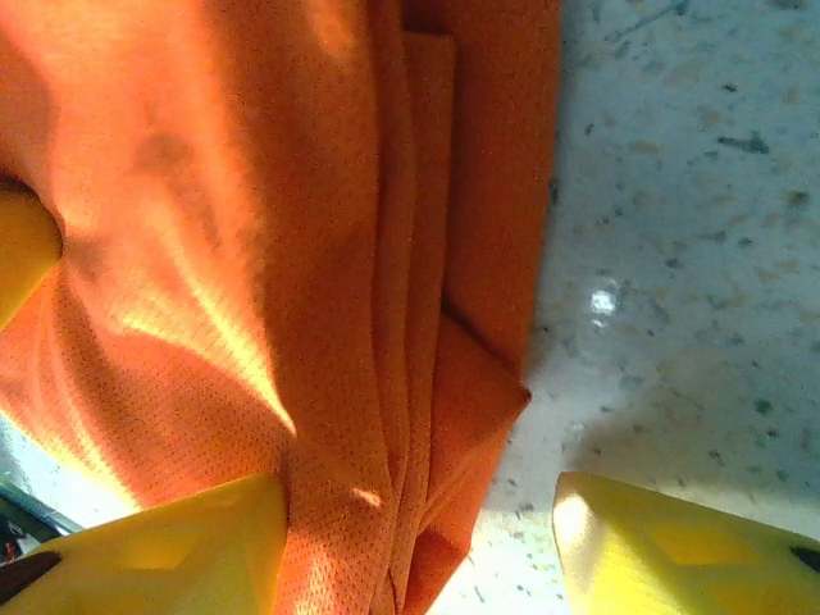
Operator: my fingertips and the orange cloth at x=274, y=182: how far apart?
Robot: Looks like 6.1 centimeters.
